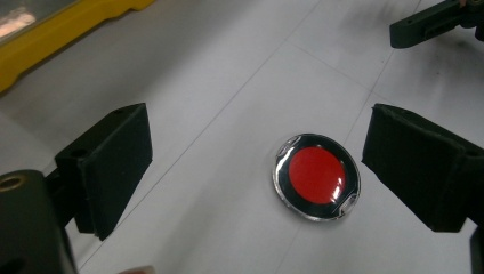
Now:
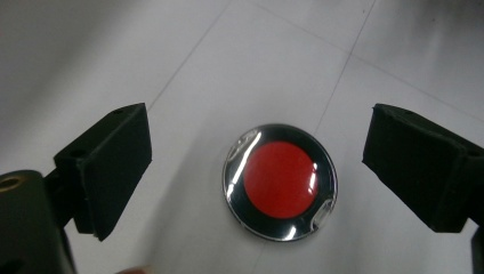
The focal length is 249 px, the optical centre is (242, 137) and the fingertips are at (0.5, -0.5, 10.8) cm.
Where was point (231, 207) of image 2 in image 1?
[278, 189]
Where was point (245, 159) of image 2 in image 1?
[291, 156]
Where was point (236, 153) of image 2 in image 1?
[284, 151]
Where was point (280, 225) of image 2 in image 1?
[316, 207]
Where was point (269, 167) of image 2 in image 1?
[308, 164]
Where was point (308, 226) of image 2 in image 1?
[338, 211]
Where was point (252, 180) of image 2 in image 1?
[295, 172]
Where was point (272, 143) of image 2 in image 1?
[310, 147]
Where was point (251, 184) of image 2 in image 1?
[294, 175]
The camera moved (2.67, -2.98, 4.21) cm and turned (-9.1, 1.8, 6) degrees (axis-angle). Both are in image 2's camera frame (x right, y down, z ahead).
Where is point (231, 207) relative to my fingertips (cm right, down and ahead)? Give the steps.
In image 1: (278, 189)
Lens distortion: small
With the camera's turn undone = (278, 189) rotated by (9.1, -1.8, -6) degrees = (273, 145)
Parallax in y = 145 - 207 = -62 px
Pixels from centre = 145 - 137 = 8 px
Depth = (focal length · move down - pixels from centre · move ahead) / parallax = (249 · (-2.98) - 8 · 4.21) / (-62) = (-742.02 - 33.68) / (-62) = -775.7 / (-62) = 12.5 cm
Right of the camera = (x - centre x) · depth / focal length = (231 - 242) · 12.5 / 249 = -0.6 cm
Down from the camera = (y - centre y) · depth / focal length = (207 - 137) · 12.5 / 249 = 3.5 cm
From the fingertips = (right, down, depth) - fingertips = (-0.6, 3.5, 12.5) - (0.5, -0.5, 10.8) = (-1.1, 4.0, 1.7) cm
If I closed now, would that point be between the fingertips? no
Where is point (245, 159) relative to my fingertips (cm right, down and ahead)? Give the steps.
In image 1: (291, 156)
Lens distortion: small
With the camera's turn undone = (291, 156) rotated by (9.1, -1.8, -6) degrees = (283, 112)
Parallax in y = 112 - 159 = -47 px
Pixels from centre = 112 - 137 = -25 px
Depth = (focal length · move down - pixels from centre · move ahead) / parallax = (249 · (-2.98) - (-25) · 4.21) / (-47) = (-742.02 - (-105.25)) / (-47) = -636.77 / (-47) = 13.5 cm
Right of the camera = (x - centre x) · depth / focal length = (245 - 242) · 13.5 / 249 = 0.2 cm
Down from the camera = (y - centre y) · depth / focal length = (159 - 137) · 13.5 / 249 = 1.2 cm
From the fingertips = (right, down, depth) - fingertips = (0.2, 1.2, 13.5) - (0.5, -0.5, 10.8) = (-0.3, 1.7, 2.7) cm
If I closed now, would that point be between the fingertips? no
